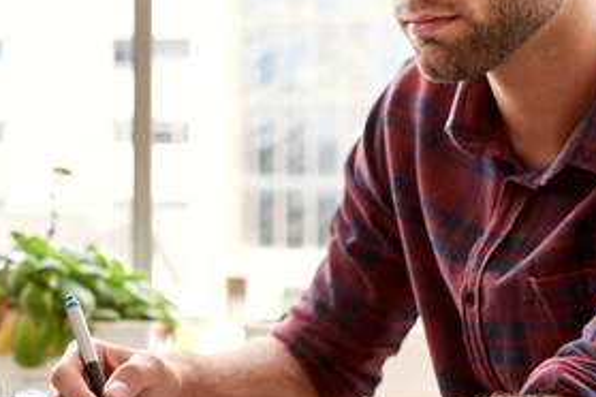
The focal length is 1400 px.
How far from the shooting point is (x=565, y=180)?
60.4 inches

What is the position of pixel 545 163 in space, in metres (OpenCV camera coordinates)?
(0.28, -0.04, 1.60)

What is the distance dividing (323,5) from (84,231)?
2.58 ft

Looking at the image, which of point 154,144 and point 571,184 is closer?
point 571,184

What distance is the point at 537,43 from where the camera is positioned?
5.24ft

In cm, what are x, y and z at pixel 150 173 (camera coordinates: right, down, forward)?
(-32, -5, 306)

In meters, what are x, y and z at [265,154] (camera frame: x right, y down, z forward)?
(-0.08, -0.11, 3.51)

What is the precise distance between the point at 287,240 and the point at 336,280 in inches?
64.2

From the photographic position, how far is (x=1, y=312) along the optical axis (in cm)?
217

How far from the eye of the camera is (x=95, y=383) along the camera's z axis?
1365mm

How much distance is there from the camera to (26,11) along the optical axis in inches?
149

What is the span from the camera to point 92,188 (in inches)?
130

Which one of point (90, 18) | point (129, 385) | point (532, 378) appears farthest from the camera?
point (90, 18)

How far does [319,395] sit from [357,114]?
1714 mm

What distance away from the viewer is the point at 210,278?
3474mm

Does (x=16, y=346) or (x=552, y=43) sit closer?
(x=552, y=43)

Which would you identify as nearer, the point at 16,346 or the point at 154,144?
the point at 16,346

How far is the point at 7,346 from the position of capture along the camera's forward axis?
2102mm

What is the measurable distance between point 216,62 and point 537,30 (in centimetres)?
195

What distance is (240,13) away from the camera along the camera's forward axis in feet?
11.4

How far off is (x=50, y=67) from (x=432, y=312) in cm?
216

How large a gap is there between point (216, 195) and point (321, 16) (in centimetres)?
53

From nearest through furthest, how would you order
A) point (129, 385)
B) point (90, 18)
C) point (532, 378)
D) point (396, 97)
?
point (532, 378)
point (129, 385)
point (396, 97)
point (90, 18)
